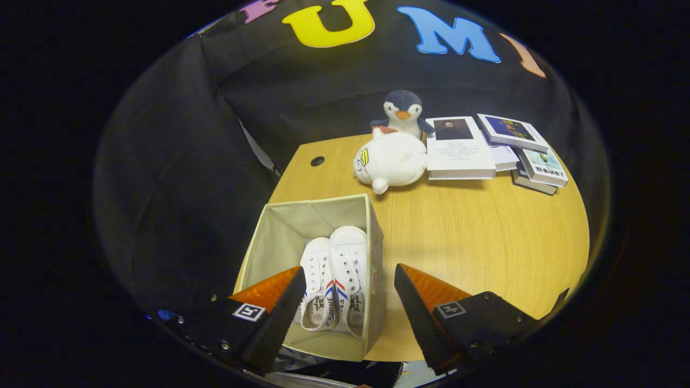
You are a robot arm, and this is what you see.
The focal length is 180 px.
Can you tell how far the table at (474, 242) is from the camera?
(a) 10.4 in
(b) 44.7 in
(c) 16.9 in
(d) 27.5 in
c
Can you tell how far the penguin at (403, 114) is from the camera?
(a) 22.9 in
(b) 36.5 in
a
Can you tell how far the surface at (459, 184) is from the camera?
(a) 43.8 in
(b) 21.7 in
(c) 88.5 in
(d) 10.7 in
b
Can you tell how far the surface at (476, 249) is from the camera?
(a) 28.8 in
(b) 16.3 in
(c) 50.8 in
b
Can you tell how far the surface at (469, 88) is from the camera?
(a) 15.9 in
(b) 23.5 in
a
Can you tell how far the surface at (331, 130) is from the camera?
(a) 29.8 in
(b) 8.1 in
(c) 15.6 in
(d) 4.3 in
a
